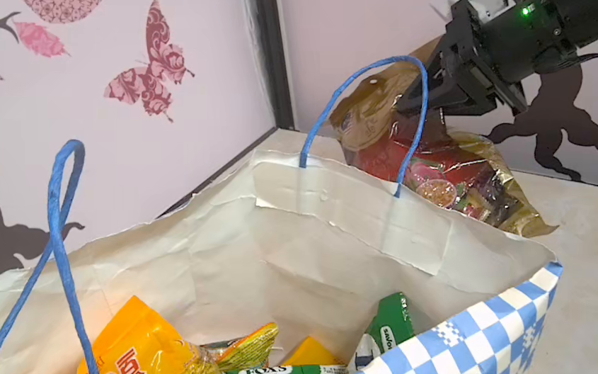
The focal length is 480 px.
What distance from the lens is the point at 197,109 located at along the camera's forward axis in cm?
87.9

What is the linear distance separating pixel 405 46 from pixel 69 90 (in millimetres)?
547

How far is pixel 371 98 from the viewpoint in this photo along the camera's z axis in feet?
1.662

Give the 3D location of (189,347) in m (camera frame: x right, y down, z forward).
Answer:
(-0.085, 0.114, 0.352)

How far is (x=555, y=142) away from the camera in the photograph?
777 millimetres

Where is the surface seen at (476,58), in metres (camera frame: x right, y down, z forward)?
(0.146, -0.099, 0.415)

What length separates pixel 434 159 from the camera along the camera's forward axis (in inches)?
19.02

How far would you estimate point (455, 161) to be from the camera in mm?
480

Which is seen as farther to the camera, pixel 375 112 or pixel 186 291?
pixel 375 112

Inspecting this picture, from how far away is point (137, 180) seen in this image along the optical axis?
0.790 m

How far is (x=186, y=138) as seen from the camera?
866 millimetres

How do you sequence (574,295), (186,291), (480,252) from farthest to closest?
1. (574,295)
2. (186,291)
3. (480,252)

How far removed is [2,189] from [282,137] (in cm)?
51.6

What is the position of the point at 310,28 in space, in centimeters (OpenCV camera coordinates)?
(1.7, -28.1, 92.7)

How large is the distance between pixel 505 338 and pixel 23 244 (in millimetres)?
643

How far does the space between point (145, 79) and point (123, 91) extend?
47mm

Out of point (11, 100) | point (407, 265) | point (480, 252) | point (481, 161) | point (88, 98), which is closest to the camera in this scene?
point (480, 252)

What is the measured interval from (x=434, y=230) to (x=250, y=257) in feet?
0.536

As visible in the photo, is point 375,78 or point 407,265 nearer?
point 407,265

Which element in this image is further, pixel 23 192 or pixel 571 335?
pixel 23 192

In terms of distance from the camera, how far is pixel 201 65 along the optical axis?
2.866ft

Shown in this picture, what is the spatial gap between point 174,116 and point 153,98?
0.173 feet

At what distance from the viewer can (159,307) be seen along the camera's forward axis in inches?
15.06
